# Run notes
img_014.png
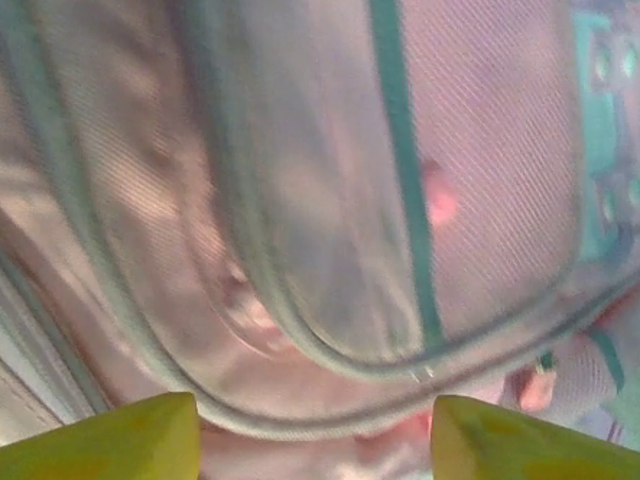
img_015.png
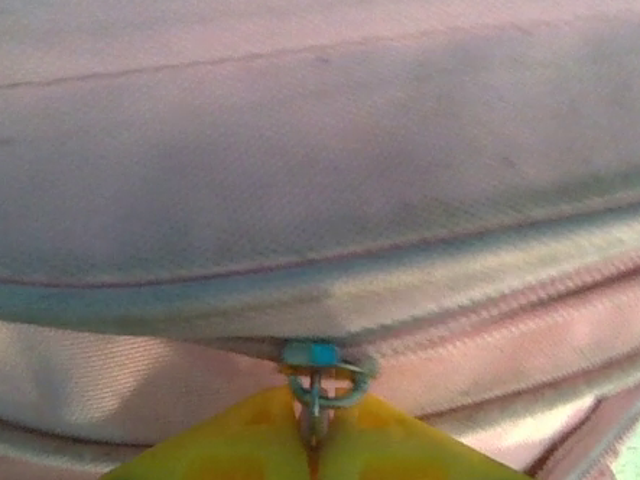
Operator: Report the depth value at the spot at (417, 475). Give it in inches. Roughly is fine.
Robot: 3 inches.
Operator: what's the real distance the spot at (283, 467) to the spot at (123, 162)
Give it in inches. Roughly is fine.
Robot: 2 inches.
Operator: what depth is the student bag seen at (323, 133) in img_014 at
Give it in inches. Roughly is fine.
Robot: 5 inches.
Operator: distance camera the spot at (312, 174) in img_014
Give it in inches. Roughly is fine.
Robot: 5 inches.
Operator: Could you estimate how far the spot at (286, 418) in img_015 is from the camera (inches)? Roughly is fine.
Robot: 3 inches.
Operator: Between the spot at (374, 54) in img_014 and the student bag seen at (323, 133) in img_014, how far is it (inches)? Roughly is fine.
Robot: 1 inch.
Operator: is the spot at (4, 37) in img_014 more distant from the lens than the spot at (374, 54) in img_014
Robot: No.
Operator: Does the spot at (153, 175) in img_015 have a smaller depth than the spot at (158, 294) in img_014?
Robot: Yes.
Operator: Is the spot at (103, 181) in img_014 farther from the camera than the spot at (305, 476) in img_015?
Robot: Yes.
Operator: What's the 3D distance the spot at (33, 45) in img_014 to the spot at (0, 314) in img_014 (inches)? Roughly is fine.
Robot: 2 inches.
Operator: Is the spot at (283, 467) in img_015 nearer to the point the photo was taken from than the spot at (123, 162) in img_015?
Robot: Yes.
